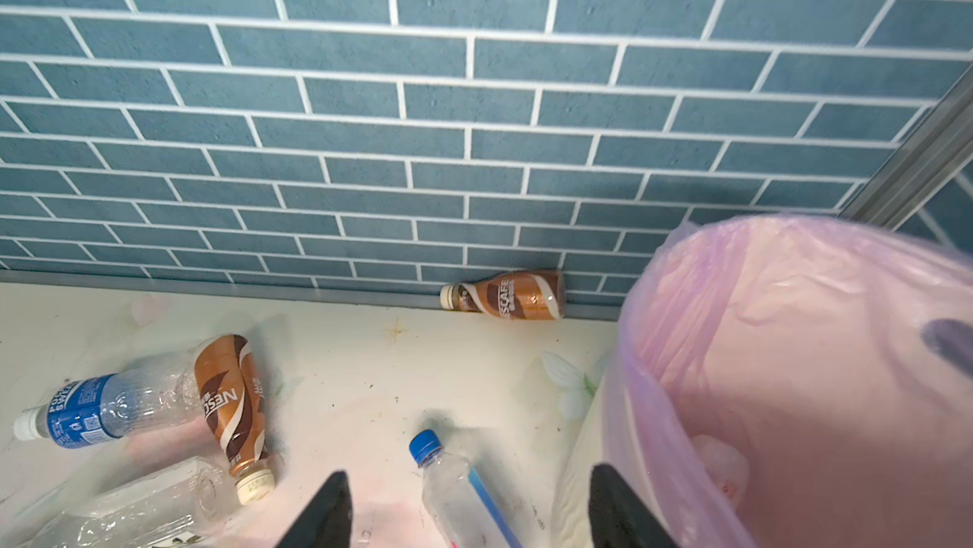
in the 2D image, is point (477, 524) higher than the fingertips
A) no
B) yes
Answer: A)
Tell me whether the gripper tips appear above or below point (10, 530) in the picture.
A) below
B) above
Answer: B)
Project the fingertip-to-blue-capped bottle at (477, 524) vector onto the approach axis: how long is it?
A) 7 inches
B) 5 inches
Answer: A)
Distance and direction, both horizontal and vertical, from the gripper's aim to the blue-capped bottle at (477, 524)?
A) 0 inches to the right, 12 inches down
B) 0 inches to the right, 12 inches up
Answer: A)
